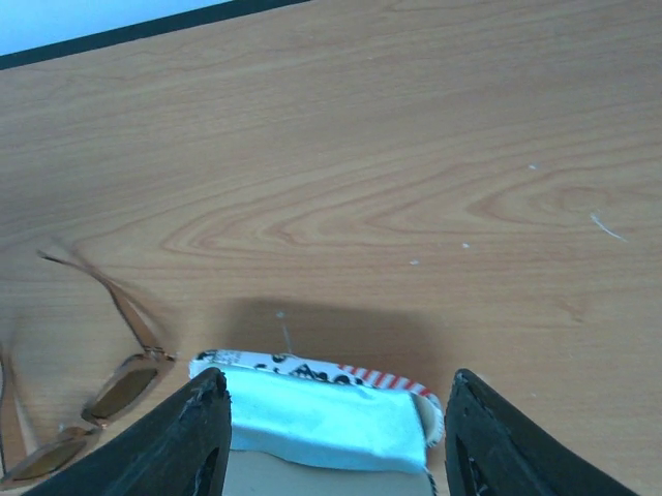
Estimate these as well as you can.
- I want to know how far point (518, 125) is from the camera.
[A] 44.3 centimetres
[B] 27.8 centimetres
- B
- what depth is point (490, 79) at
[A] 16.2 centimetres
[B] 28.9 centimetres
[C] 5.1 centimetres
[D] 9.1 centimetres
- B
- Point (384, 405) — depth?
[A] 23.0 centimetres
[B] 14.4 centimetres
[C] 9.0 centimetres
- A
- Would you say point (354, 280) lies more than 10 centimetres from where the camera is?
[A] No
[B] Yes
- B
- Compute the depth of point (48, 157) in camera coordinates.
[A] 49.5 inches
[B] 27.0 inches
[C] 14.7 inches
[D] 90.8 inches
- C
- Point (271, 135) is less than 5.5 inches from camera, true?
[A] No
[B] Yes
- A
